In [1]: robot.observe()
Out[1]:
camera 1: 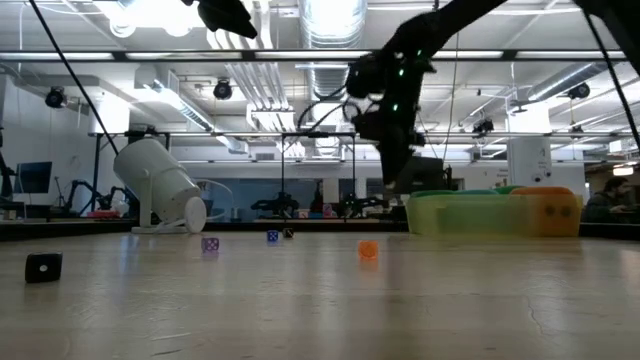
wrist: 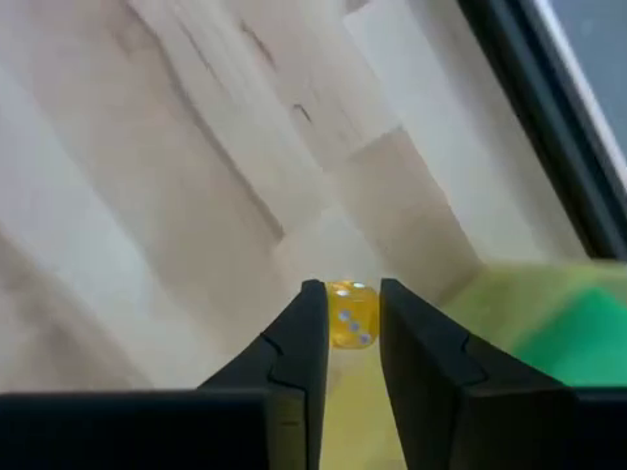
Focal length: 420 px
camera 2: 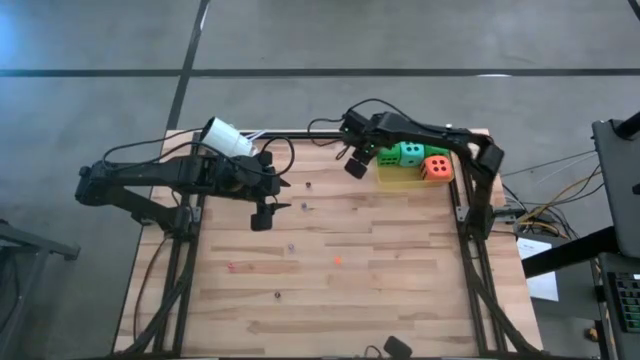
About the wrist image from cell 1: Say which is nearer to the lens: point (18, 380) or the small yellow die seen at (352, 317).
small yellow die seen at (352, 317)

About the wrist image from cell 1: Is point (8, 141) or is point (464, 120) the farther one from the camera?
point (464, 120)

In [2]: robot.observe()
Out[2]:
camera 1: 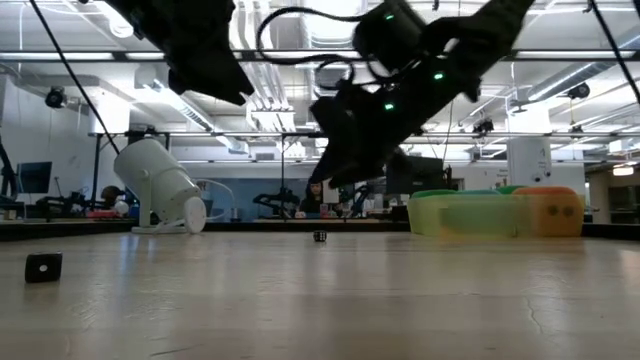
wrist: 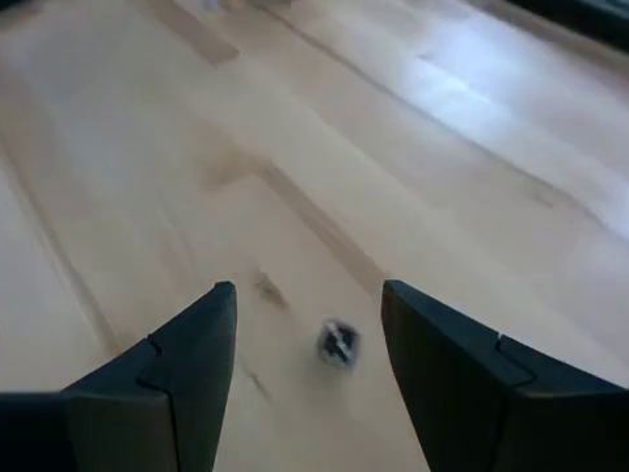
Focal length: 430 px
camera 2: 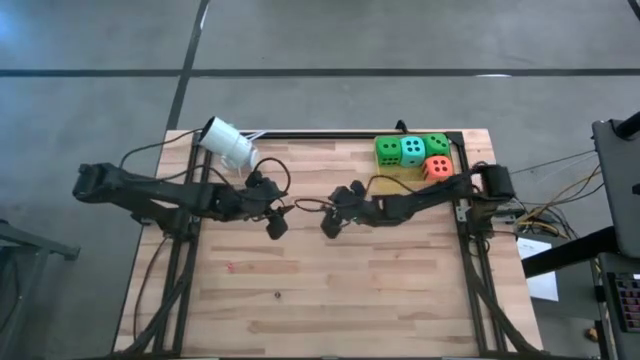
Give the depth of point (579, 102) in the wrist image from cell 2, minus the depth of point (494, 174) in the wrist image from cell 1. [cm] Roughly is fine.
6

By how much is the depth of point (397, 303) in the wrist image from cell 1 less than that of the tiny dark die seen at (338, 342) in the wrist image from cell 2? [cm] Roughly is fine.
9

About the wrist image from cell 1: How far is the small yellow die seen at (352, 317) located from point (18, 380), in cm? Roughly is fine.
16

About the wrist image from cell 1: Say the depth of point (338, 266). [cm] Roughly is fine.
20

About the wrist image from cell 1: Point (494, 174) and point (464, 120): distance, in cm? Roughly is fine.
3

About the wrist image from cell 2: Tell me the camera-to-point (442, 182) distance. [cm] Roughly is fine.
23

